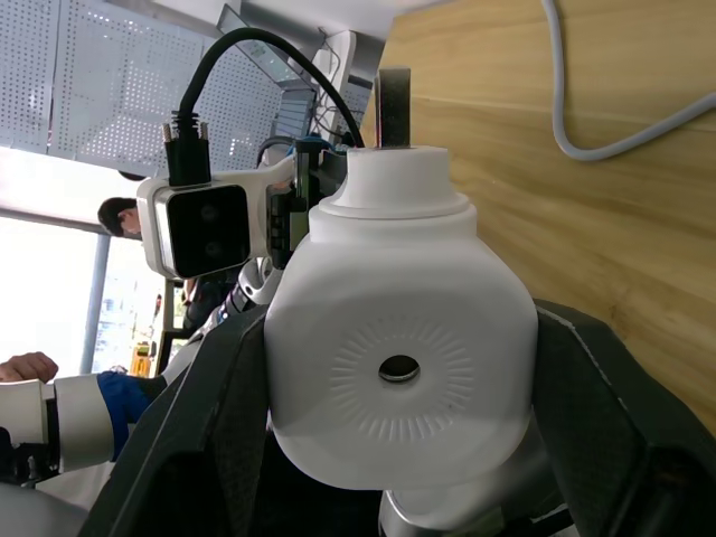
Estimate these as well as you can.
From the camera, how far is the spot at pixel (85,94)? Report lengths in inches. About 47.8in.
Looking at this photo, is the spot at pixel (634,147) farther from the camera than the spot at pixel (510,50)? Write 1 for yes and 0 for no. 0
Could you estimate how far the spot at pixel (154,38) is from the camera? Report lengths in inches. Looks like 47.5in.
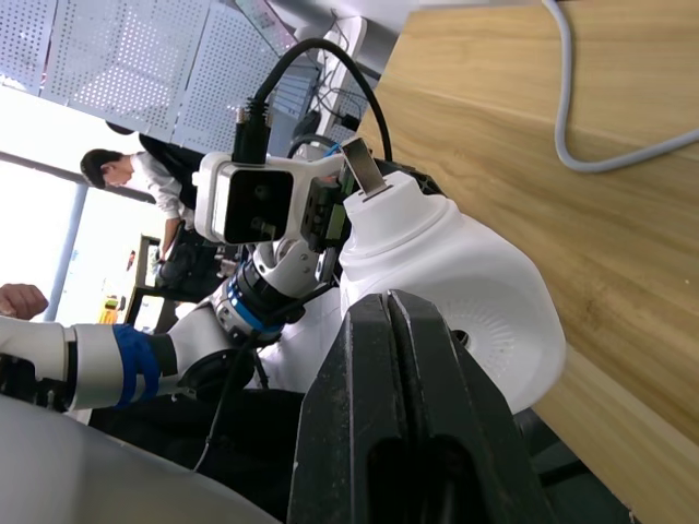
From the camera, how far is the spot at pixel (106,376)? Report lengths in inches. About 12.2in.
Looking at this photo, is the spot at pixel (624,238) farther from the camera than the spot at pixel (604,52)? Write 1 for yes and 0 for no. 0
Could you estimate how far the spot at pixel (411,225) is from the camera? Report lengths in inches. Looks like 4.7in.
